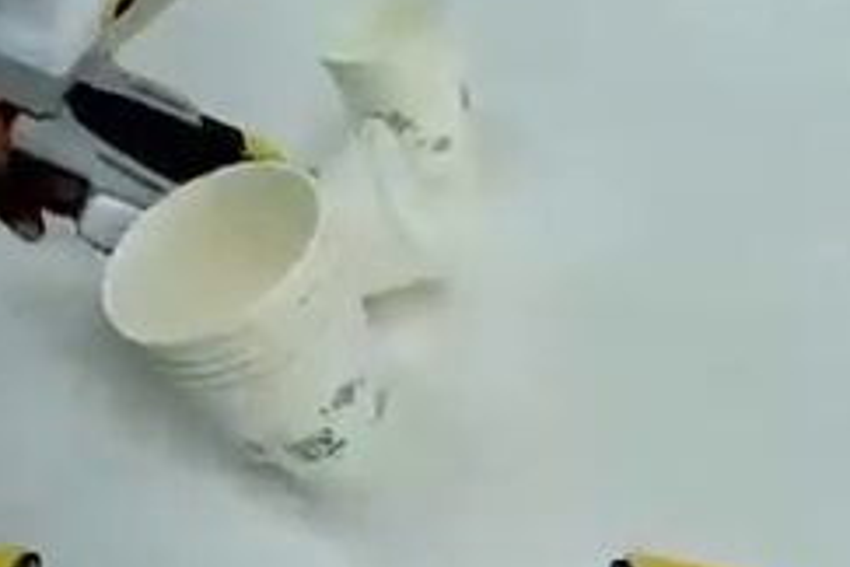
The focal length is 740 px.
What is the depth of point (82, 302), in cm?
41.0
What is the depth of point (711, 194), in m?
0.29
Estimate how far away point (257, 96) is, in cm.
51.6
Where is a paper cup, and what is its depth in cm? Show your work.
Position in the image: (390, 54)
Edge pixels: (343, 93), (461, 60)
Span in the image = √((461 − 343)² + (93 − 60)²) = 123 px
True span ≈ 5.7 cm
Depth = focal length × true span ÷ span in the image = 740 × 5.7 ÷ 123 = 34.3 cm
